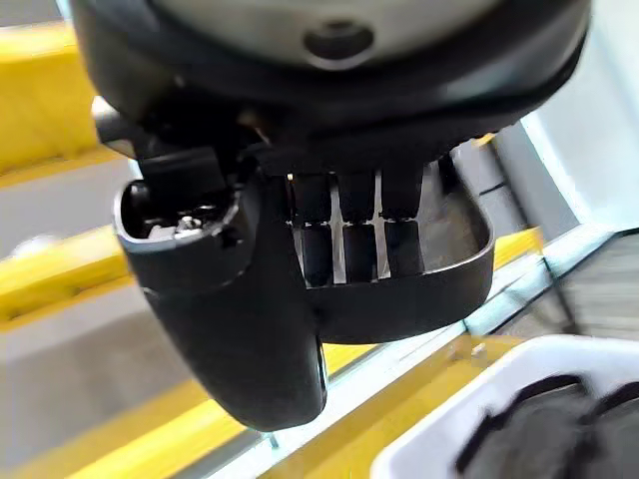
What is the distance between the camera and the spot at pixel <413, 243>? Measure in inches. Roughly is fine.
5 inches.
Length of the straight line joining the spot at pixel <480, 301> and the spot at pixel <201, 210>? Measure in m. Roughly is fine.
0.10 metres.
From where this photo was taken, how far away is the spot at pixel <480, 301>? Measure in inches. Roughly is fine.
5 inches.
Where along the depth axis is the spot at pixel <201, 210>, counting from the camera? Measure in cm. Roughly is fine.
6 centimetres.
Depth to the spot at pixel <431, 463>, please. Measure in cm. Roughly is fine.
45 centimetres.
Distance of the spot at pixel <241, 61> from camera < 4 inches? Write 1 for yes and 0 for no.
1
